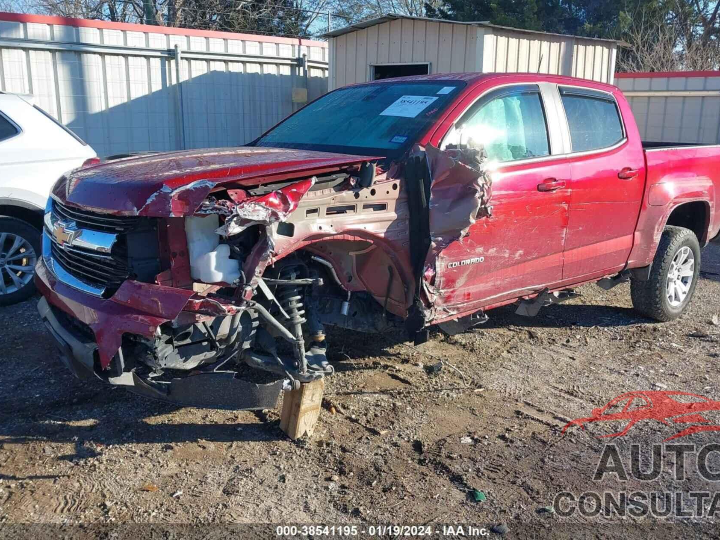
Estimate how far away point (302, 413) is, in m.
3.572
